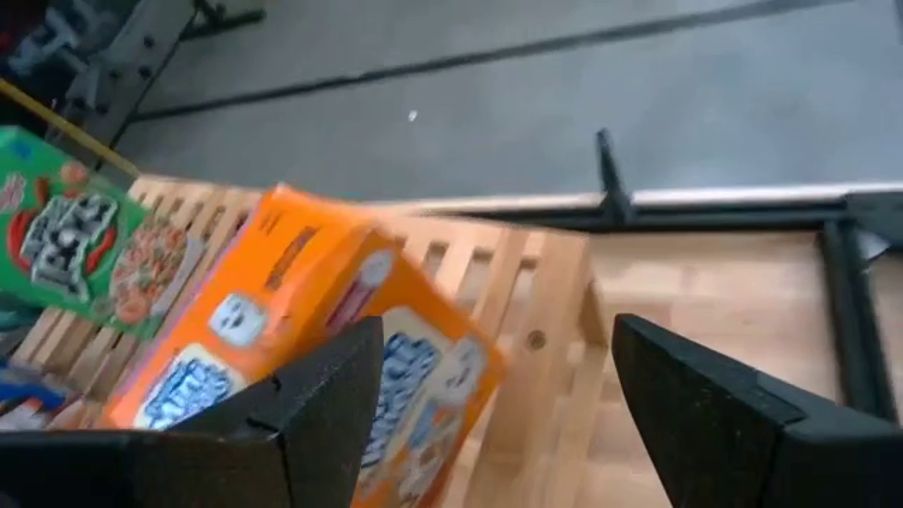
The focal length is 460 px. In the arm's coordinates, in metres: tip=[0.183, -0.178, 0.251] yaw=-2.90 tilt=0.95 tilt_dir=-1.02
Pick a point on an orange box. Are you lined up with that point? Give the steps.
Orange box: pixel (305, 332)
Going straight down, the gripper lands at: (623, 457)
Offset right in the picture: about -0.039 m
Offset up in the picture: about -0.004 m
Picture right, in the arm's axes = (cos(yaw), sin(yaw)) = (cos(-2.90), sin(-2.90)) = (-0.971, -0.239)
Picture up, in the arm's axes = (-sin(yaw), cos(yaw)) = (0.239, -0.971)
Move = offset right * picture right + offset up * picture up = -0.039 * (-0.971, -0.239) + (-0.004) * (0.239, -0.971) = (0.037, 0.013) m
Goal = tip + move = (0.183, -0.178) + (0.037, 0.013) = (0.220, -0.165) m
Length of the move = sqrt(0.037^2 + 0.013^2) = 0.039 m
Lined up (within 0.02 m)? 0.039 >= 0.02, so no
